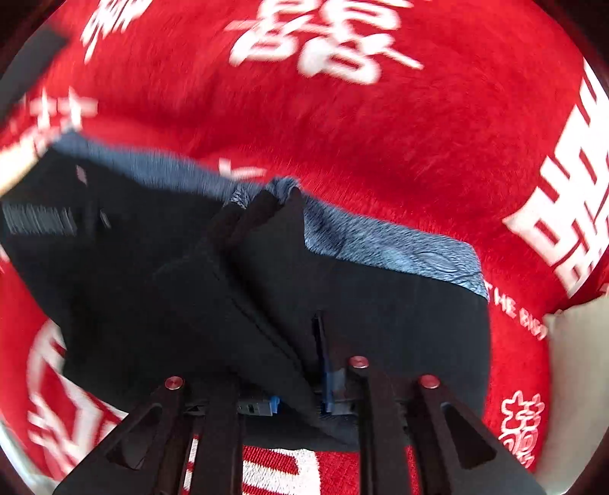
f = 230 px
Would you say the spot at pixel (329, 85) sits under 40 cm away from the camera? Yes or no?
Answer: Yes
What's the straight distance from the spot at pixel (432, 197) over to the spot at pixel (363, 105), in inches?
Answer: 4.9 in
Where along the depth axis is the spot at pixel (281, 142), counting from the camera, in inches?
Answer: 9.0 in
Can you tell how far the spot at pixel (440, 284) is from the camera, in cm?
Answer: 16.6 cm
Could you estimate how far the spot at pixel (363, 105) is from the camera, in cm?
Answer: 17.0 cm
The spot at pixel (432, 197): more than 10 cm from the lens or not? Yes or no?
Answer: Yes
